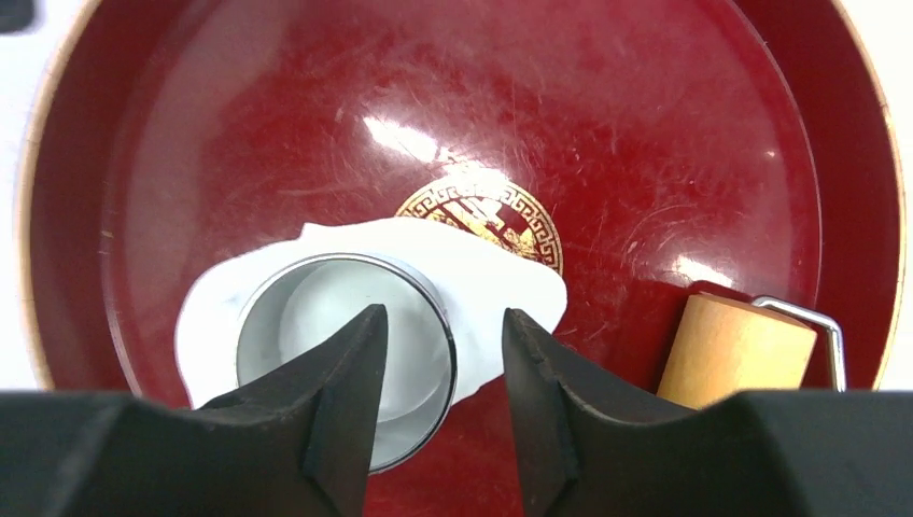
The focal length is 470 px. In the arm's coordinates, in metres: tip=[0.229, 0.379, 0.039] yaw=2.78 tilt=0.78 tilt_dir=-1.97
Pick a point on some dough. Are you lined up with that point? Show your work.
Dough: pixel (483, 269)
Going straight down, the gripper lands at: (441, 300)
Error right in the image ≈ 0.016 m
Error up in the image ≈ 0.010 m
Image right, in the arm's axes = (cos(yaw), sin(yaw)) = (cos(2.78), sin(2.78)) = (-0.935, 0.354)
Image up, in the arm's axes = (-sin(yaw), cos(yaw)) = (-0.354, -0.935)
Move = error right × image right + error up × image up = 0.016 × (-0.935, 0.354) + 0.010 × (-0.354, -0.935) = (-0.019, -0.004) m
New position = tip + move = (0.229, 0.379) + (-0.019, -0.004) = (0.210, 0.375) m
Length of the move = √((-0.019)² + (-0.004)²) = 0.019 m
Lined up (within 0.02 m)? 0.019 < 0.02, so yes
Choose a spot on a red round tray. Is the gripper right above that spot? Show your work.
Red round tray: pixel (647, 128)
Going straight down, the gripper lands at: (441, 300)
Error right in the image ≈ 0.081 m
Error up in the image ≈ 0.066 m
Image right, in the arm's axes = (cos(yaw), sin(yaw)) = (cos(2.78), sin(2.78)) = (-0.935, 0.354)
Image up, in the arm's axes = (-sin(yaw), cos(yaw)) = (-0.354, -0.935)
Move = error right × image right + error up × image up = 0.081 × (-0.935, 0.354) + 0.066 × (-0.354, -0.935) = (-0.099, -0.033) m
New position = tip + move = (0.229, 0.379) + (-0.099, -0.033) = (0.130, 0.346) m
Length of the move = √((-0.099)² + (-0.033)²) = 0.104 m
Lined up (within 0.02 m)? 0.104 ≥ 0.02, so no
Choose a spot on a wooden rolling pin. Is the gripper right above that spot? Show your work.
Wooden rolling pin: pixel (732, 346)
Going straight down, the gripper lands at: (441, 300)
Error right in the image ≈ 0.096 m
Error up in the image ≈ -0.011 m
Image right, in the arm's axes = (cos(yaw), sin(yaw)) = (cos(2.78), sin(2.78)) = (-0.935, 0.354)
Image up, in the arm's axes = (-sin(yaw), cos(yaw)) = (-0.354, -0.935)
Move = error right × image right + error up × image up = 0.096 × (-0.935, 0.354) + (-0.011) × (-0.354, -0.935) = (-0.086, 0.044) m
New position = tip + move = (0.229, 0.379) + (-0.086, 0.044) = (0.143, 0.423) m
Length of the move = √((-0.086)² + 0.044²) = 0.097 m
Lined up (within 0.02 m)? 0.097 ≥ 0.02, so no
